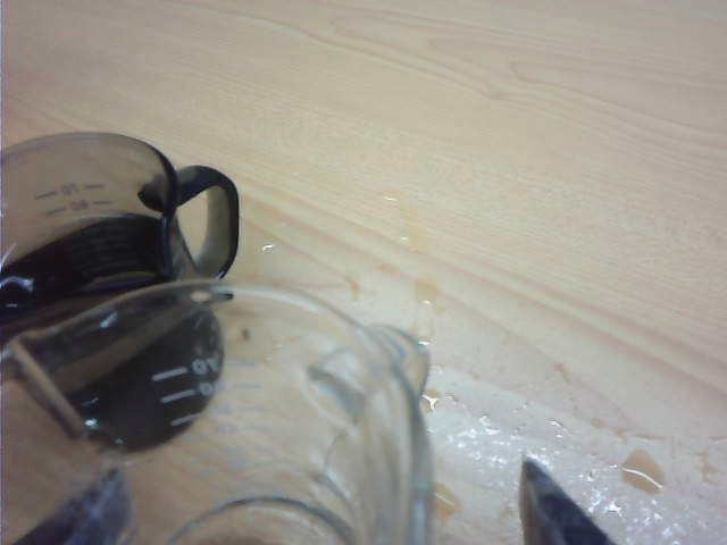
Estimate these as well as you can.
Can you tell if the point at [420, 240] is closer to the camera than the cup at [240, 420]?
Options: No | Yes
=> No
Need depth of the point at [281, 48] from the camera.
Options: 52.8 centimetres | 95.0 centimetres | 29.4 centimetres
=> 29.4 centimetres
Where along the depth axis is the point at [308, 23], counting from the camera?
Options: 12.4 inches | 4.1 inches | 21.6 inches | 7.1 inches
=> 12.4 inches
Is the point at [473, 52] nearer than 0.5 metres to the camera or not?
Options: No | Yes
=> Yes
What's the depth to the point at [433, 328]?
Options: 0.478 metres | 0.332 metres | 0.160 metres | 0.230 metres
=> 0.160 metres
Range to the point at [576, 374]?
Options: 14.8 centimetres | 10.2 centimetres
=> 14.8 centimetres
